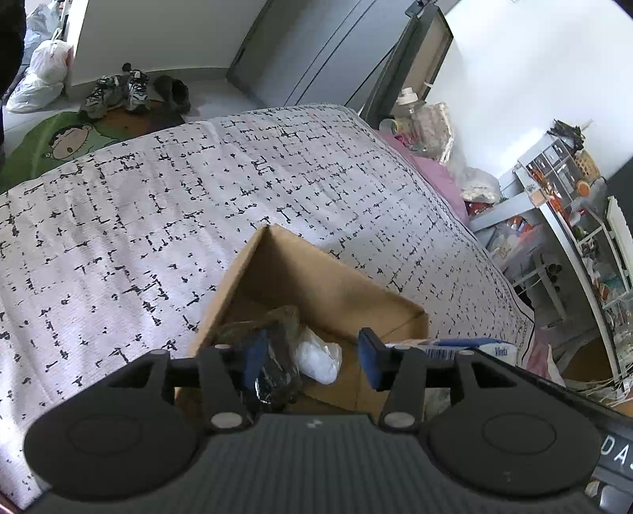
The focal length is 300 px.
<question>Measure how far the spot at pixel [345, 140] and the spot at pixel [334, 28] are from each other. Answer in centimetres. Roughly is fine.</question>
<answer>94 centimetres</answer>
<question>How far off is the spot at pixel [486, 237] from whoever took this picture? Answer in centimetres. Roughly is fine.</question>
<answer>102 centimetres</answer>
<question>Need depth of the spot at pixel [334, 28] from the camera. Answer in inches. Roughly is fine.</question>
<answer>40 inches</answer>
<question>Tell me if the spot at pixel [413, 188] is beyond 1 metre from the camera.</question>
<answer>no</answer>
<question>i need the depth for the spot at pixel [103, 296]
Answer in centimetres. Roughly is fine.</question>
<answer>20 centimetres</answer>
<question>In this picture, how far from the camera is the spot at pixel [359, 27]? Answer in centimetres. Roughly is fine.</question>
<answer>95 centimetres</answer>
